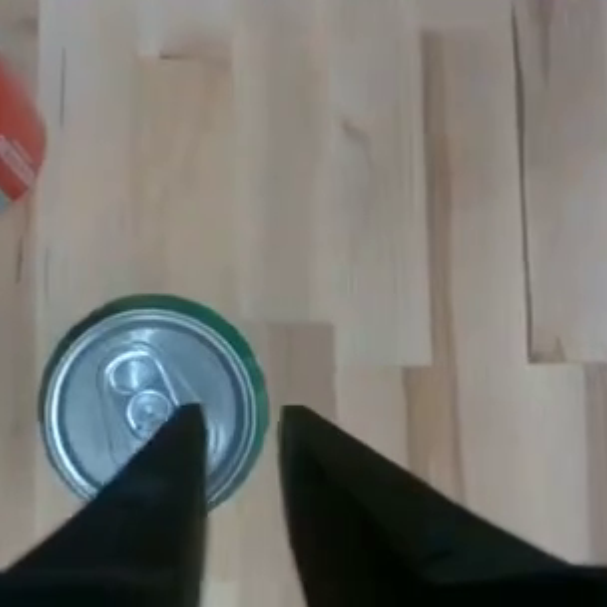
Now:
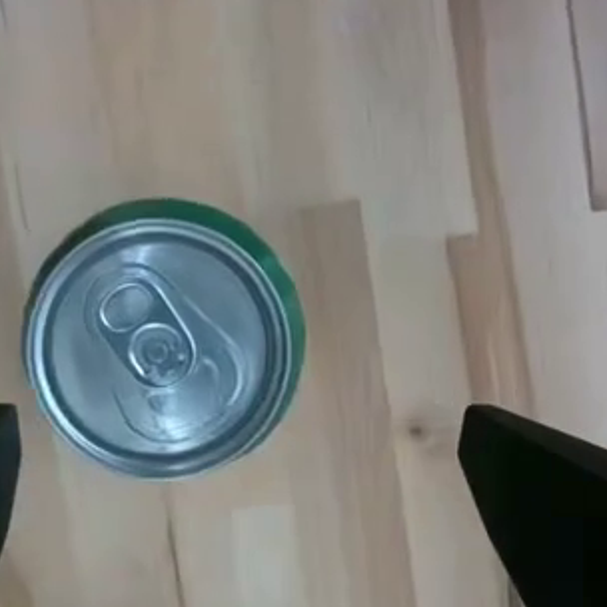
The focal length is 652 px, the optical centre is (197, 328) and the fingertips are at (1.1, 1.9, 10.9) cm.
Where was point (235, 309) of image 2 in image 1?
[216, 389]
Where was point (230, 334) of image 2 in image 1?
[209, 408]
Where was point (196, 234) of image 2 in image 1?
[195, 327]
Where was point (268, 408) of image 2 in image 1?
[232, 468]
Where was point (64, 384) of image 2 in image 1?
[72, 432]
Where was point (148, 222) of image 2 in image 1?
[157, 312]
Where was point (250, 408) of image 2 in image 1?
[218, 467]
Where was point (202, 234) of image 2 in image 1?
[199, 328]
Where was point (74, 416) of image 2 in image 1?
[77, 460]
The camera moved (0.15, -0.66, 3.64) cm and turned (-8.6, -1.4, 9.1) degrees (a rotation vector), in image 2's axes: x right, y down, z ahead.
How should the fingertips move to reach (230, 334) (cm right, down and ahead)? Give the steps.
Match in image 1: (209, 408)
Lens distortion: small
Corrected for the turn = (209, 408) rotated by (8.6, 1.4, -9.1) degrees = (229, 306)
Parallax in y = 306 - 334 = -28 px
Pixels from centre = 306 - 328 = -22 px
Depth = (focal length × move down - pixels from centre × move ahead) / parallax = (652 × (-0.66) - (-22) × 3.64) / (-28) = (-430.32 - (-80.08)) / (-28) = -350.24 / (-28) = 12.5 cm
Right of the camera = (x - centre x) × depth / focal length = (230 - 197) × 12.5 / 652 = 0.6 cm
Down from the camera = (y - centre y) × depth / focal length = (334 - 328) × 12.5 / 652 = 0.1 cm
From the fingertips = (right, down, depth) - fingertips = (0.6, 0.1, 12.5) - (1.1, 1.9, 10.9) = (-0.5, -1.8, 1.6) cm
Between the fingers? no
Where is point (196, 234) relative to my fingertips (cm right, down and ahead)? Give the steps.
Match in image 1: (195, 327)
Lens distortion: small
Corrected for the turn = (195, 327) rotated by (8.6, 1.4, -9.1) degrees = (203, 228)
Parallax in x = 203 - 196 = 7 px, too small to triangulate
Depth ≈ 13.2 cm
Right of the camera = (x - centre x) × depth / focal length = (196 - 197) × 13.2 / 652 = 0.0 cm
Down from the camera = (y - centre y) × depth / focal length = (234 - 328) × 13.2 / 652 = -1.9 cm
From the fingertips = (right, down, depth) - fingertips = (0.0, -1.9, 13.2) - (1.1, 1.9, 10.9) = (-1.1, -3.8, 2.3) cm
Between the fingers? no
